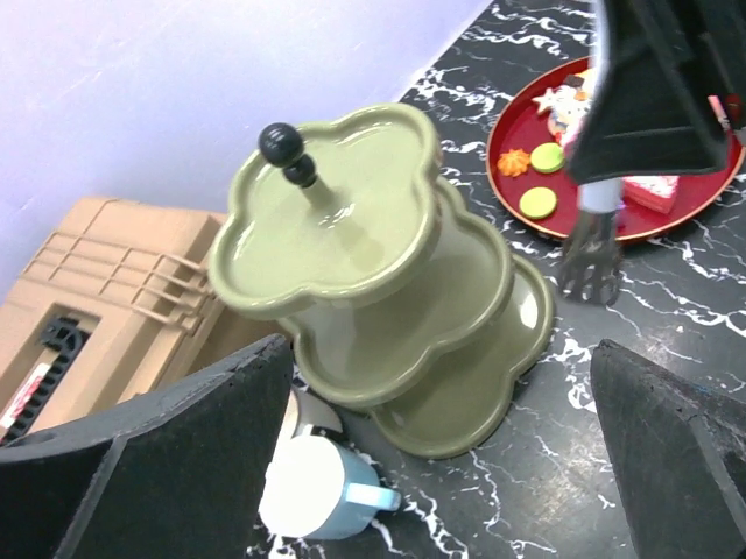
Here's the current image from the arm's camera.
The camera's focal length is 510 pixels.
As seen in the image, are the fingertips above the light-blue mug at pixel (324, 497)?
yes
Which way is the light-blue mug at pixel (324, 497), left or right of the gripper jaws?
left
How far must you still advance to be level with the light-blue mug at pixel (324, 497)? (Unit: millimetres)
48 millimetres
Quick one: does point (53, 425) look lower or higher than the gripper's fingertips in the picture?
lower
